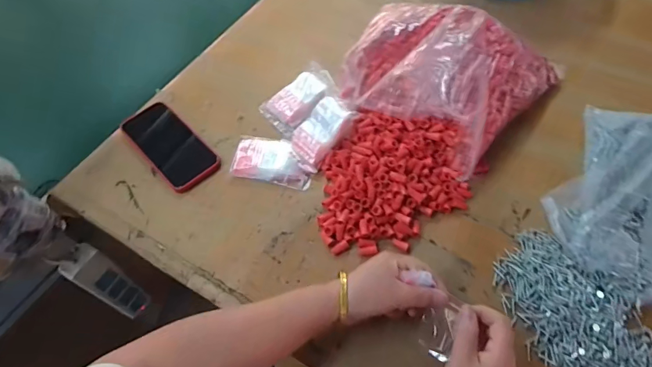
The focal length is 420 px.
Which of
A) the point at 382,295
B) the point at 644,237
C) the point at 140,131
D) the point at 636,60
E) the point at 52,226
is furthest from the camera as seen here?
the point at 636,60

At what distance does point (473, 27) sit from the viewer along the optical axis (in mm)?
608

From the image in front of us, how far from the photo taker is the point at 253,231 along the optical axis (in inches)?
22.00

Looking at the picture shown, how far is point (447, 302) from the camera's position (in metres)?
0.447

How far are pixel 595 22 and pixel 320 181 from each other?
59.4 centimetres

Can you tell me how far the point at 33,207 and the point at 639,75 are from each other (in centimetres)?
96.0

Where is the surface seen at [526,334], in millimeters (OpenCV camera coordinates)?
(229, 173, 476)

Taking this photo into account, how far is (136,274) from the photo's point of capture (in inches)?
40.68

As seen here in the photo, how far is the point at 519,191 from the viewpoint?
577 mm

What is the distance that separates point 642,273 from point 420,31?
0.431 metres

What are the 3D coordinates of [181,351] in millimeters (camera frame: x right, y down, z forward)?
(-133, 155, 383)

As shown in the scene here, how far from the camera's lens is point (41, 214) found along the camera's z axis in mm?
563

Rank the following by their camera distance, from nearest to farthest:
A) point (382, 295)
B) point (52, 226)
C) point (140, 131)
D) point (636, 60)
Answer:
point (382, 295) < point (52, 226) < point (140, 131) < point (636, 60)

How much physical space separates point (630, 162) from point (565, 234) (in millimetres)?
137

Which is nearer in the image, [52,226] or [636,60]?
[52,226]

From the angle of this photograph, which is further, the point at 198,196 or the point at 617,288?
the point at 198,196

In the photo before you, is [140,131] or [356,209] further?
[140,131]

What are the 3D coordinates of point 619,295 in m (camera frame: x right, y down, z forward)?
(0.342, 0.131, 0.487)

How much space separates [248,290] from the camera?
521mm

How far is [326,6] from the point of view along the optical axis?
0.790m

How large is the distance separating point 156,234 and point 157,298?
0.555 meters

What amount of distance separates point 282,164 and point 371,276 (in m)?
0.228

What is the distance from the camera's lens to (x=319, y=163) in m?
0.600
